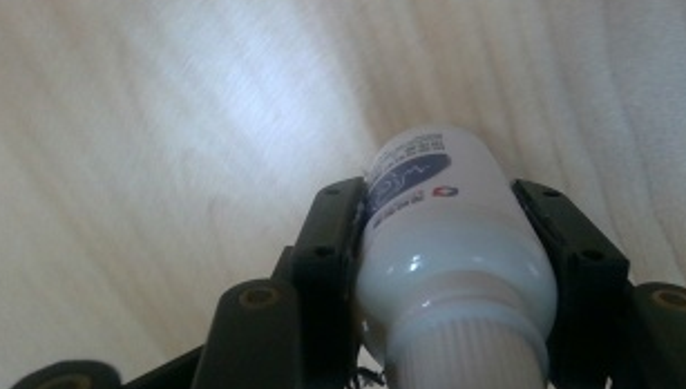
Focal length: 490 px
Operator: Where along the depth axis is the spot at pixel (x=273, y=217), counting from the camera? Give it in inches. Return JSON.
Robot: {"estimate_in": 5.6}
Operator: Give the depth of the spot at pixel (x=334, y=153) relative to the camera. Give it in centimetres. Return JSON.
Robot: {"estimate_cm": 13.2}
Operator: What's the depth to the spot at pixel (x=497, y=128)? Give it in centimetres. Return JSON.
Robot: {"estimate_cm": 12.5}
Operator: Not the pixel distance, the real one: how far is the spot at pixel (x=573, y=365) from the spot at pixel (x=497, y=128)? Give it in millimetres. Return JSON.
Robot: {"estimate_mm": 67}
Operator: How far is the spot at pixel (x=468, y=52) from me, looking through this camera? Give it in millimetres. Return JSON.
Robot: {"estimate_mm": 119}
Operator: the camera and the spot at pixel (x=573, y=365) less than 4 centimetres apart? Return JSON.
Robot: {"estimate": false}
